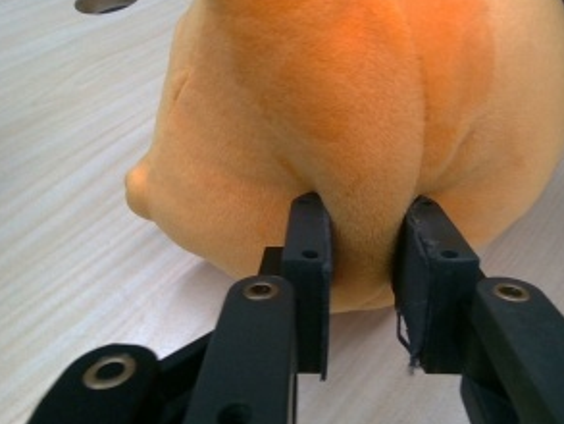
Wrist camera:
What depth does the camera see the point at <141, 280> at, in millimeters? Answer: 173
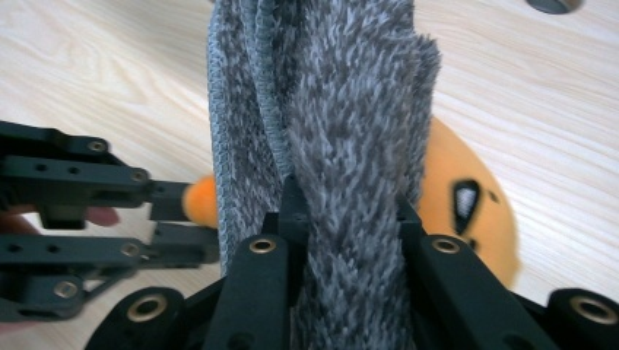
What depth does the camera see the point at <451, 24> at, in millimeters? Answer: 281
